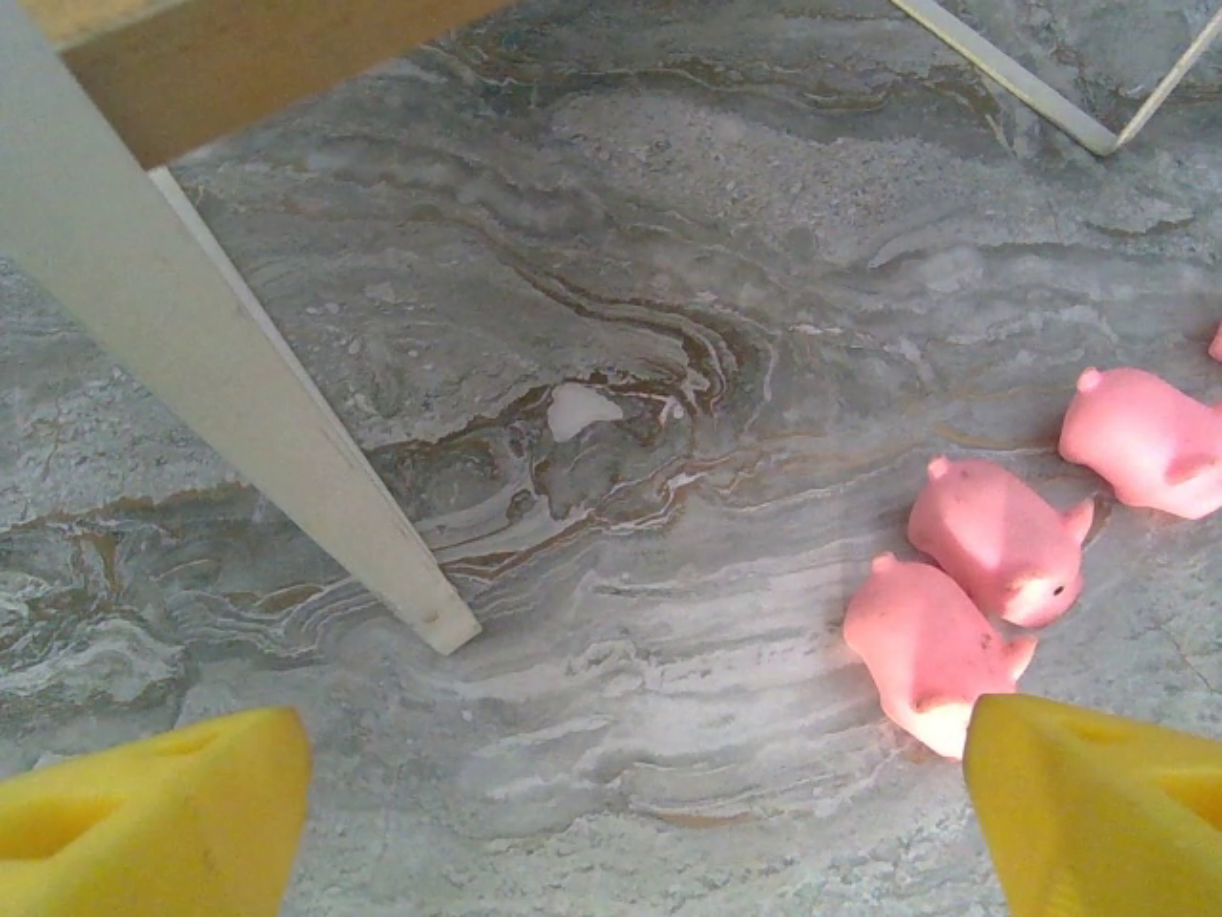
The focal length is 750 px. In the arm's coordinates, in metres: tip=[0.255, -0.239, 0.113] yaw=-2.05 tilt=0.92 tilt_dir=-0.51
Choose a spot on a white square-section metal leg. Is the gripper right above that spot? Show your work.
White square-section metal leg: pixel (104, 234)
Where the gripper would land: (611, 789)
Gap right in the picture ≈ -0.043 m
Gap up in the picture ≈ 0.032 m
Picture right, in the arm's axes = (cos(yaw), sin(yaw)) = (cos(-2.05), sin(-2.05)) = (-0.461, -0.887)
Picture up, in the arm's axes = (-sin(yaw), cos(yaw)) = (0.887, -0.461)
Move = gap right * picture right + gap up * picture up = -0.043 * (-0.461, -0.887) + 0.032 * (0.887, -0.461) = (0.048, 0.023) m
Goal = tip + move = (0.255, -0.239) + (0.048, 0.023) = (0.303, -0.216) m
Distance to move = sqrt(0.048^2 + 0.023^2) = 0.053 m
Lined up (within 0.02 m)? 0.053 >= 0.02, so no
